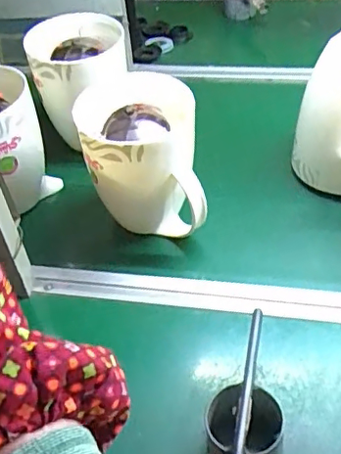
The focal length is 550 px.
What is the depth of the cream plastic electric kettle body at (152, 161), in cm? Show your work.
Opposite edges: (139, 71), (139, 234)
Physical size ≈ 20.7 cm
Size in the image = 234 - 71 = 163 px
Depth = focal length · physical size / size in the image = 550 · 20.7 / 163 = 69.8 cm
